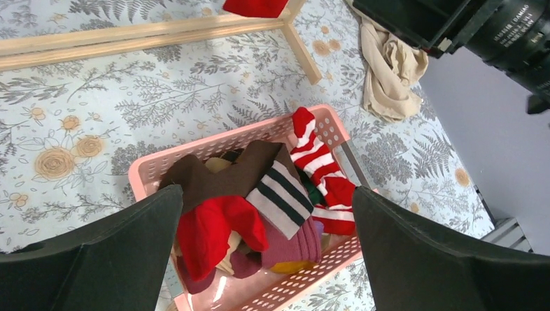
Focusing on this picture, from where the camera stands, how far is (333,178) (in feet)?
1.345

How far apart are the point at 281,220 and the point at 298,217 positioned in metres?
0.020

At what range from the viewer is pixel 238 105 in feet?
1.596

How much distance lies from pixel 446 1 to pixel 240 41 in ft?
1.234

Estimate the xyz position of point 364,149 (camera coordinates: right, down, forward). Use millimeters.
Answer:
(166, -12, 563)

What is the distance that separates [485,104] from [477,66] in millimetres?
87

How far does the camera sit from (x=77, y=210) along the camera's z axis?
347 mm

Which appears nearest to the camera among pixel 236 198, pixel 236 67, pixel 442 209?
pixel 236 198

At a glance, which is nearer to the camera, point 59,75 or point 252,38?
point 59,75

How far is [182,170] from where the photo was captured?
35.0 centimetres

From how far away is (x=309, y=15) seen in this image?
63.4cm

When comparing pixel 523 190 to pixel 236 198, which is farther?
pixel 523 190

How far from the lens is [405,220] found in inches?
3.84

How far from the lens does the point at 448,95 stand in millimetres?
726

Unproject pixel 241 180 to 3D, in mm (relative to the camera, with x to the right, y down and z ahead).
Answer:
(-37, 27, 326)

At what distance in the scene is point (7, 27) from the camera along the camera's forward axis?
0.385m

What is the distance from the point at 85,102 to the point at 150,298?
369mm

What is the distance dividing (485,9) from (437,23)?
1.32 inches

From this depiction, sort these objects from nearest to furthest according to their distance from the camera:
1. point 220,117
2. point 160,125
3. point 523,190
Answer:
point 160,125 → point 220,117 → point 523,190

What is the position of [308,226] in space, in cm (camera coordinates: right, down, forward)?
(4.0, 8.5, 36.0)

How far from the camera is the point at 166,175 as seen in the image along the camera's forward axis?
0.373 m

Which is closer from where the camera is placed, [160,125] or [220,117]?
[160,125]

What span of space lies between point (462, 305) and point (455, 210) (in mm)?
632
